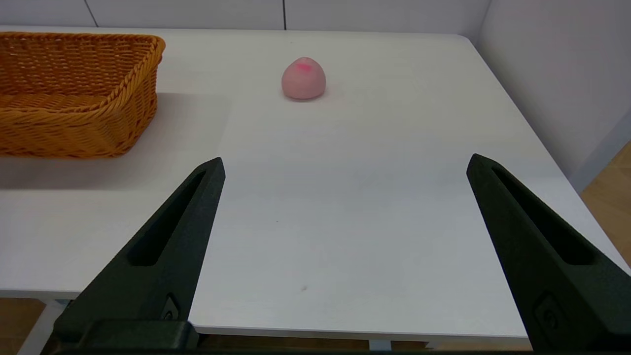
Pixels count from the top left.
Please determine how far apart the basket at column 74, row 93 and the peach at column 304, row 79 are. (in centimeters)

35 cm

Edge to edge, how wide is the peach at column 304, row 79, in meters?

0.06 m

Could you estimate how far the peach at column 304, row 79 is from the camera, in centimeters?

45 cm

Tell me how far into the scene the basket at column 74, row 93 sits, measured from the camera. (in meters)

0.47 m

